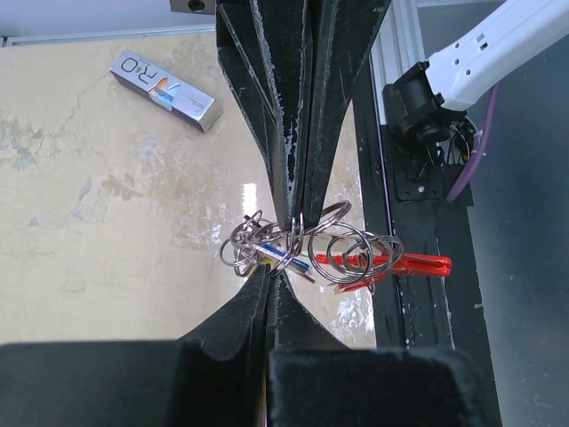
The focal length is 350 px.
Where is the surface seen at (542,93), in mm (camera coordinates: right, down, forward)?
(412, -200, 559)

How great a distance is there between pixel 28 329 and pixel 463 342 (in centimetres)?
62.8

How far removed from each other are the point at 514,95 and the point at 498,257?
27.3cm

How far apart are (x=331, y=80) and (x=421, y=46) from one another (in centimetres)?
59.9

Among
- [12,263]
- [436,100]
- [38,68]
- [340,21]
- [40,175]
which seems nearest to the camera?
[340,21]

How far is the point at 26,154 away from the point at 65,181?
91 mm

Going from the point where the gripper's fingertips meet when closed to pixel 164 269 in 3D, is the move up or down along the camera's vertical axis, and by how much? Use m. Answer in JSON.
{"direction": "down", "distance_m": 0.057}

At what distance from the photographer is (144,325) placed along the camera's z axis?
1.651ft

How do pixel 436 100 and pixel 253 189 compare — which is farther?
pixel 253 189

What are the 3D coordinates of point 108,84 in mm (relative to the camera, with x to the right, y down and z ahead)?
(-320, -232, 607)

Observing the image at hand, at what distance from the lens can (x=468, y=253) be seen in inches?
19.76

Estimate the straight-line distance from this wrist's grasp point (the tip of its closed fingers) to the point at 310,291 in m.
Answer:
0.37

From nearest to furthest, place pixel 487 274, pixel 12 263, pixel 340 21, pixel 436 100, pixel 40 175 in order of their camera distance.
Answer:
pixel 340 21
pixel 436 100
pixel 487 274
pixel 12 263
pixel 40 175

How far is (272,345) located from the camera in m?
0.07

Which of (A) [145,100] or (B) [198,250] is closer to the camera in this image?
(B) [198,250]

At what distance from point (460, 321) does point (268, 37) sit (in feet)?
1.64

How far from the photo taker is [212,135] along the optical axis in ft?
1.88

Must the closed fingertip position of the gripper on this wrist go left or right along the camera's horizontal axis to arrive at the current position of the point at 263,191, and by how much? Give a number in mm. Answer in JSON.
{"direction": "left", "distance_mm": 34}

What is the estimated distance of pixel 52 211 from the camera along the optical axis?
0.55m

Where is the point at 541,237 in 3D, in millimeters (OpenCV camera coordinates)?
(369, 32, 502)

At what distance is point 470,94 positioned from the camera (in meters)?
0.39

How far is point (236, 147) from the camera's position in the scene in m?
0.57

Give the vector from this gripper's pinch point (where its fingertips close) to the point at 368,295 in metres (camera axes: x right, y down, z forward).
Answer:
(0.122, 0.091, 0.354)

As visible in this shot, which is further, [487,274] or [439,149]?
[439,149]

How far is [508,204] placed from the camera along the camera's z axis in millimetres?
517

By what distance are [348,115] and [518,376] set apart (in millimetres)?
451

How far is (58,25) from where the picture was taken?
653 mm
